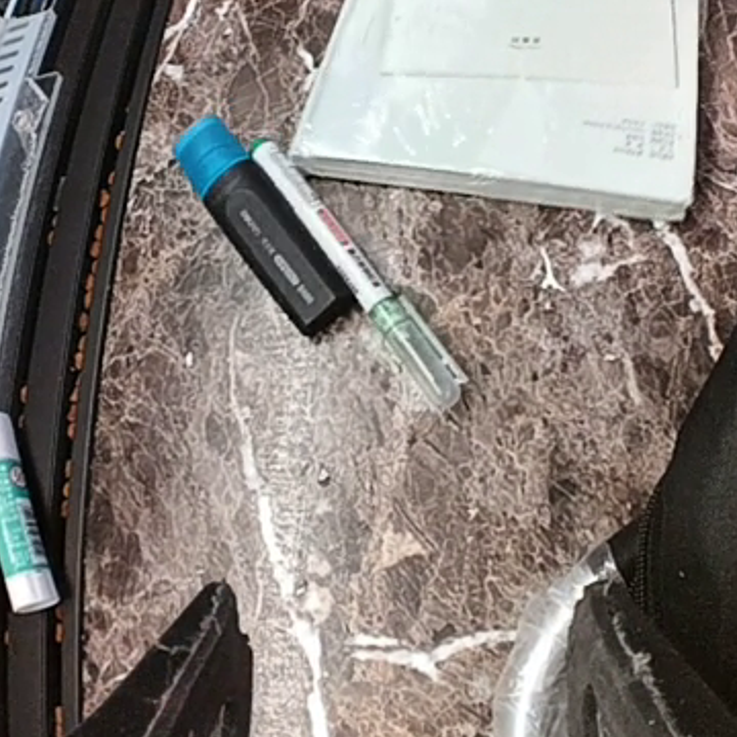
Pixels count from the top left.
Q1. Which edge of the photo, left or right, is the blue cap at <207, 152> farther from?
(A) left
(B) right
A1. (B) right

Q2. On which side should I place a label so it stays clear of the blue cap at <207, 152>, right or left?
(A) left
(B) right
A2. (B) right

